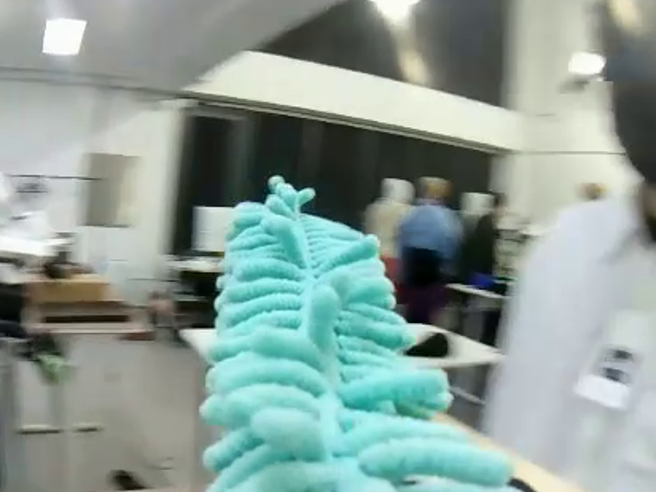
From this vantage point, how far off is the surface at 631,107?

56.3 centimetres.

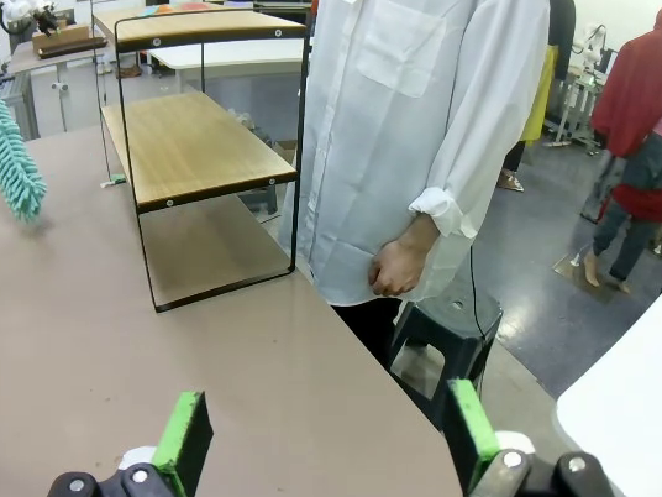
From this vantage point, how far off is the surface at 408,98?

65.7 centimetres.

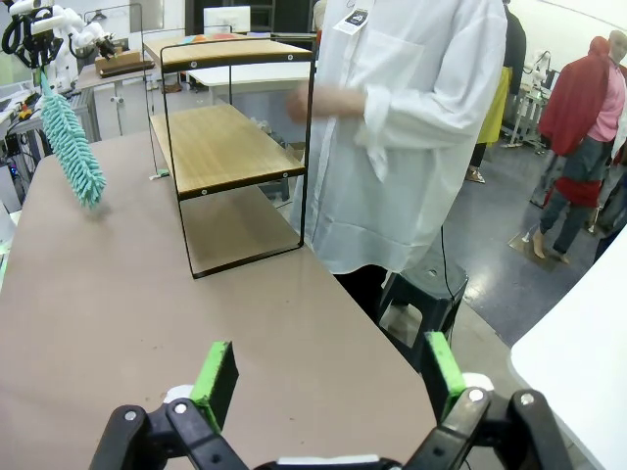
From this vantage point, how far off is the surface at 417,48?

52.8 centimetres.

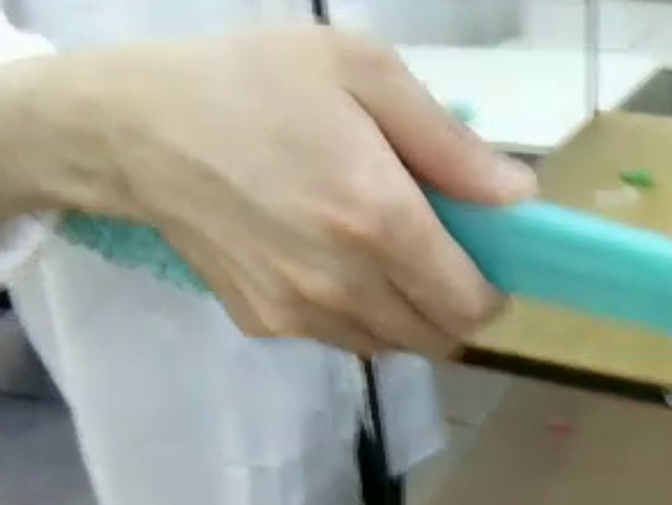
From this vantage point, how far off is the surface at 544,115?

125.6 centimetres.

